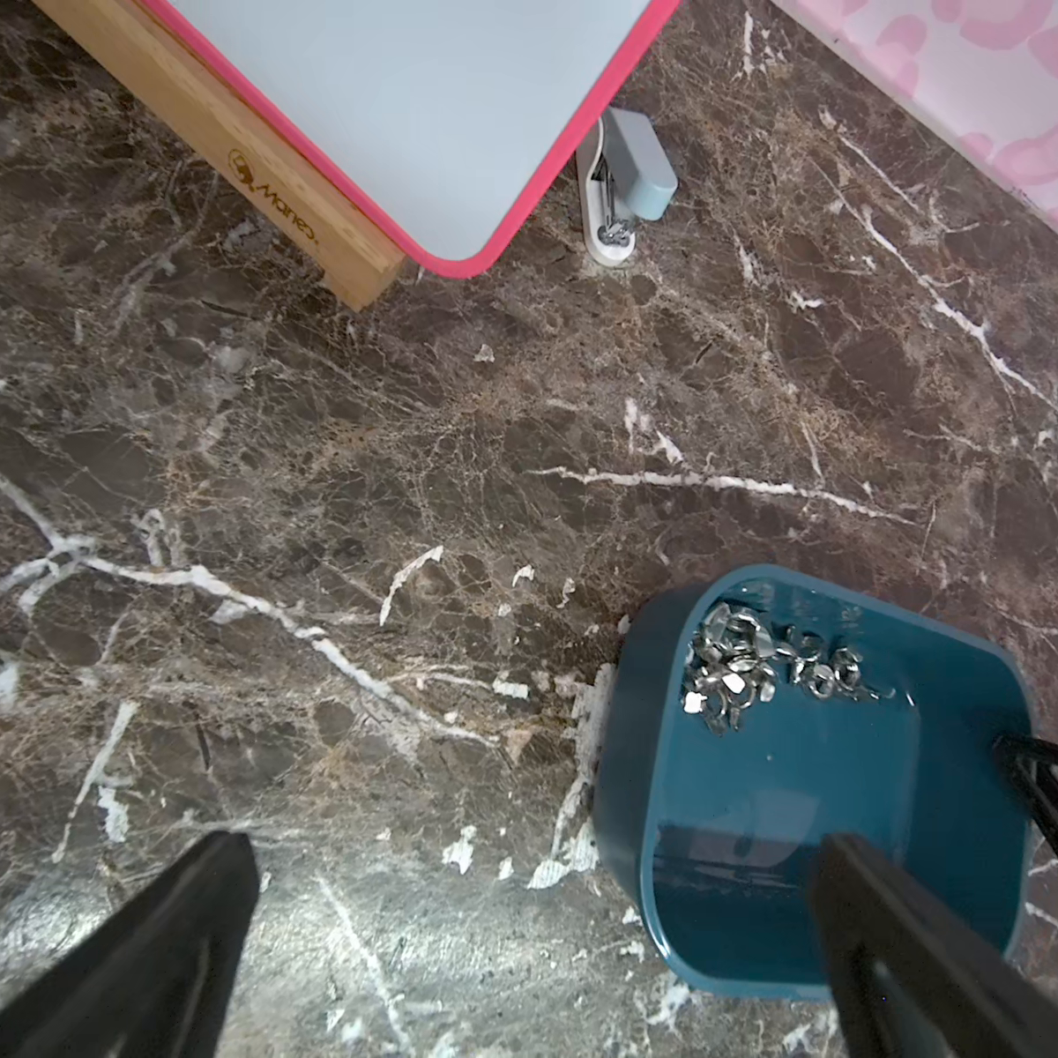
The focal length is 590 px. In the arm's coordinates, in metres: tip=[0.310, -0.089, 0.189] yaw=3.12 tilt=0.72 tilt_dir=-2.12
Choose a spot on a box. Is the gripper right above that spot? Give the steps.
Box: at (785, 825)
Where the gripper would land: (367, 709)
Offset right in the picture ≈ 0.229 m
Offset up in the picture ≈ -0.072 m
Picture right, in the arm's axes = (cos(yaw), sin(yaw)) = (cos(3.12), sin(3.12)) = (-1.000, 0.022)
Picture up, in the arm's axes = (-sin(yaw), cos(yaw)) = (-0.022, -1.000)
Move = offset right × picture right + offset up × picture up = 0.229 × (-1.000, 0.022) + (-0.072) × (-0.022, -1.000) = (-0.227, 0.077) m
Goal = tip + move = (0.310, -0.089) + (-0.227, 0.077) = (0.083, -0.012) m
Distance to move = √((-0.227)² + 0.077²) = 0.240 m
Lined up (within 0.02 m)? 0.240 ≥ 0.02, so no
